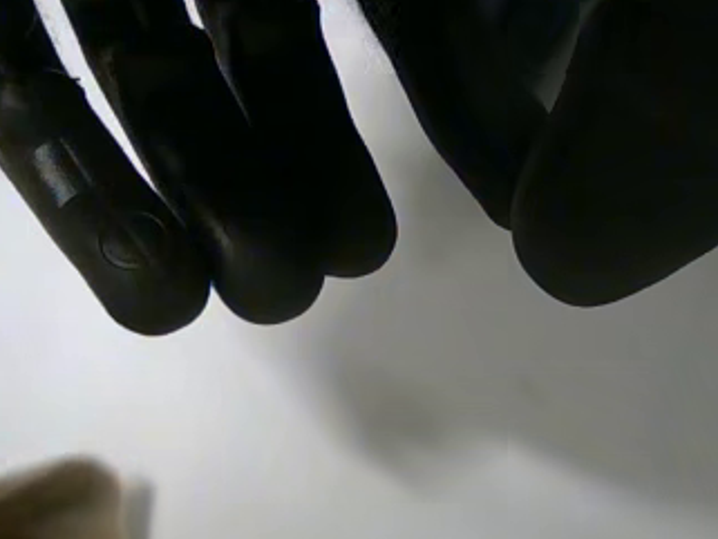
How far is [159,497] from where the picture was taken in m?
0.217

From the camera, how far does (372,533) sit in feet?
0.562

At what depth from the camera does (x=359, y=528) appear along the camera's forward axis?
0.174 meters

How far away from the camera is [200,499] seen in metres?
0.207

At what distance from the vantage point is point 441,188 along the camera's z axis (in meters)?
0.196

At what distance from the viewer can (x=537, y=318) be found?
0.548 feet

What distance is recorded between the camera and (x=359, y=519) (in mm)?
175
